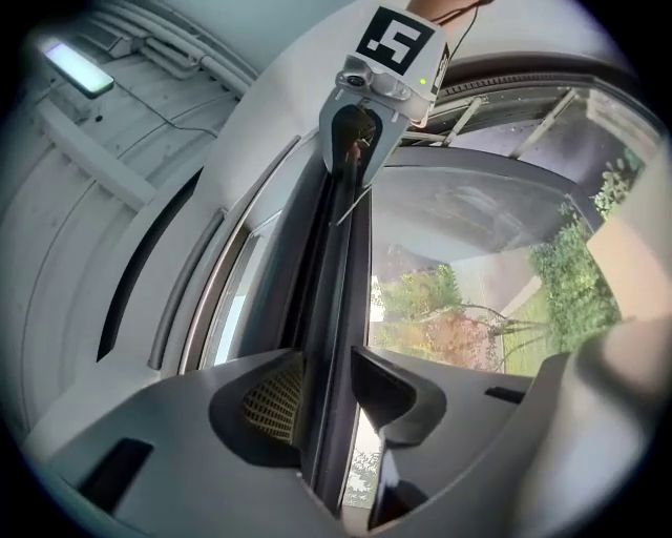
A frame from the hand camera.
Pixel (378, 158) sits 15.7 cm from the camera.
Pixel (382, 358) sits 8.8 cm from the camera.
Pixel (274, 266) sits 13.4 cm from the camera.
Pixel (298, 239) sits 14.6 cm from the camera.
Pixel (200, 203) sits 61.8 cm from the camera.
Pixel (276, 252) sits 13.9 cm from the camera.
Going straight from pixel (298, 239) to pixel (382, 358) covers 11.9 cm.
